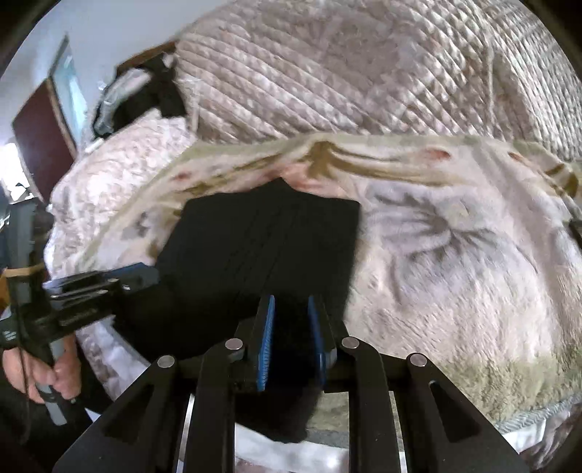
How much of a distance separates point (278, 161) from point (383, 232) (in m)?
0.239

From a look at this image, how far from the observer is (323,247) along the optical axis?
0.576 feet

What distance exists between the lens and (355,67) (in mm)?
354

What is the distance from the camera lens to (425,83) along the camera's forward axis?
0.298 metres

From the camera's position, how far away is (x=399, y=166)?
0.283 metres

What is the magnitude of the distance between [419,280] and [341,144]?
307 millimetres

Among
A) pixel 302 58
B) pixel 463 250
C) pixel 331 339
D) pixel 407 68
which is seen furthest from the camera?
pixel 302 58

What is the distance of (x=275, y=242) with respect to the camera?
0.593 feet

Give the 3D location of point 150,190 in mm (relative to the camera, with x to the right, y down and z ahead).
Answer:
(-305, -118, 410)

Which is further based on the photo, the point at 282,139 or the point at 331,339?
the point at 282,139

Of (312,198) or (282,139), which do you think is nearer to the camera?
(312,198)

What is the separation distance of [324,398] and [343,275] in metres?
0.086

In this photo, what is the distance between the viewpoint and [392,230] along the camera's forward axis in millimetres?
190

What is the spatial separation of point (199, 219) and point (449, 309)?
0.236 m

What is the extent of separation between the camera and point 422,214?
0.198 meters

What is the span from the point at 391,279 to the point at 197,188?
35.9 centimetres

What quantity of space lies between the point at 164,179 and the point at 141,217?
0.135 meters

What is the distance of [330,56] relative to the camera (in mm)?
361

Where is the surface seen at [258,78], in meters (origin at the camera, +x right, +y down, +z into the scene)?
(-0.076, -0.407, 0.438)

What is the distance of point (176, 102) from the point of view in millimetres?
500

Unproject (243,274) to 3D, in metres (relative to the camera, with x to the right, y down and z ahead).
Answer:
(-0.034, 0.023, 0.164)

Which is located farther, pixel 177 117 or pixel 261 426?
pixel 177 117

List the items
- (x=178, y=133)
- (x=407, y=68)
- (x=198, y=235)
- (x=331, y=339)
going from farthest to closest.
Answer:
(x=178, y=133), (x=407, y=68), (x=198, y=235), (x=331, y=339)
